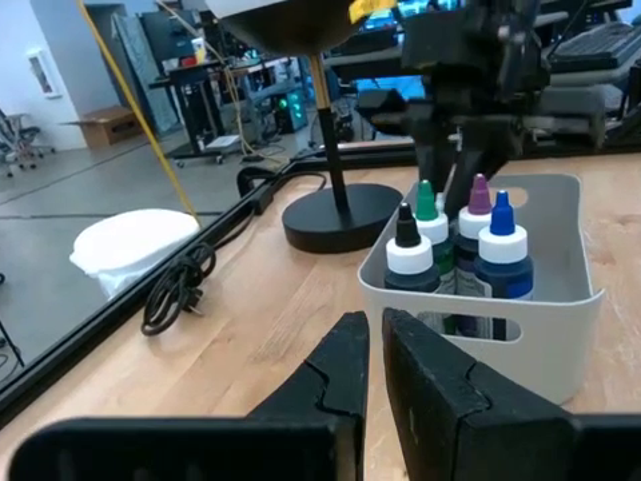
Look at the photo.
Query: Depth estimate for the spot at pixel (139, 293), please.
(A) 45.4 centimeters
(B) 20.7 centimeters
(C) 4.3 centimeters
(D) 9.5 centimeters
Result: (A) 45.4 centimeters
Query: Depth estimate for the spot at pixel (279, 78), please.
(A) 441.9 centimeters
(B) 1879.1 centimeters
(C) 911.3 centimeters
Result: (A) 441.9 centimeters
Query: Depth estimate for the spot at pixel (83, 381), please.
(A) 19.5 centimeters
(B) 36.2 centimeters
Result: (B) 36.2 centimeters
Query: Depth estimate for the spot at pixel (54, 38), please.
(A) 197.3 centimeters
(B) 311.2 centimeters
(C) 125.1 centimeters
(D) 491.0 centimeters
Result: (D) 491.0 centimeters
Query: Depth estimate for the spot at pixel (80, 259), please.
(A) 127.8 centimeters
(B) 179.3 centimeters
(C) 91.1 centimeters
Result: (A) 127.8 centimeters
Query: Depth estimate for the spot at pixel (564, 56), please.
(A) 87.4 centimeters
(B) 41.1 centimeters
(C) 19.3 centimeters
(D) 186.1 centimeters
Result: (A) 87.4 centimeters
